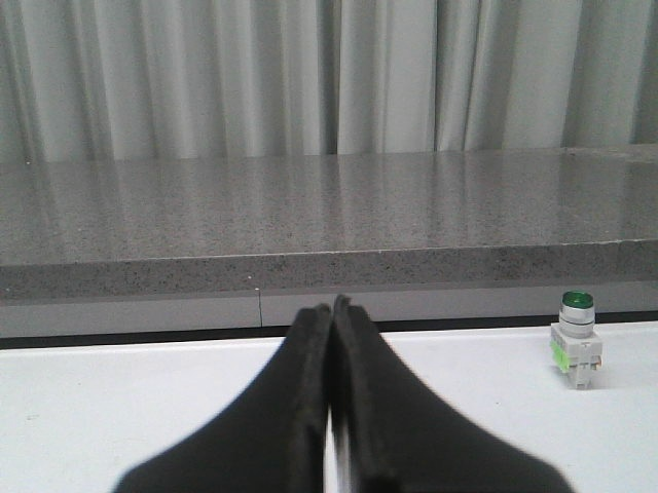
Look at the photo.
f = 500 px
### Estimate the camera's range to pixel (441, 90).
1.115 m.

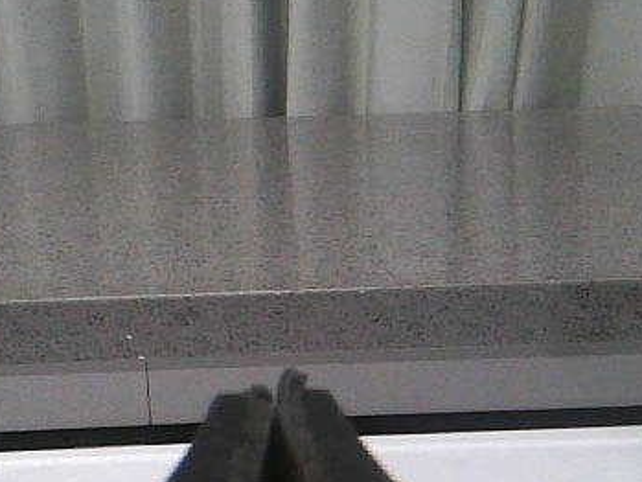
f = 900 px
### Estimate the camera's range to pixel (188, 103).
1.157 m.

